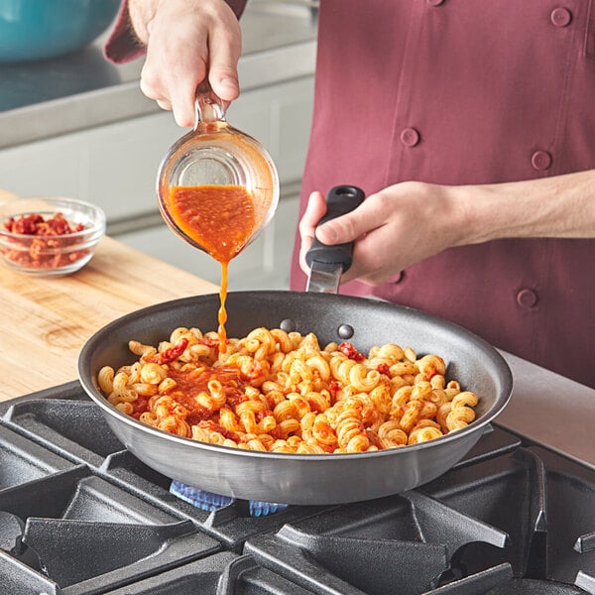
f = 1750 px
Am I right that the glass measuring cup is wider than 0.2 feet? (yes/no)
=> Yes
In this image, which is closer: the frying pan at pixel (301, 467) or the glass measuring cup?
=> The frying pan
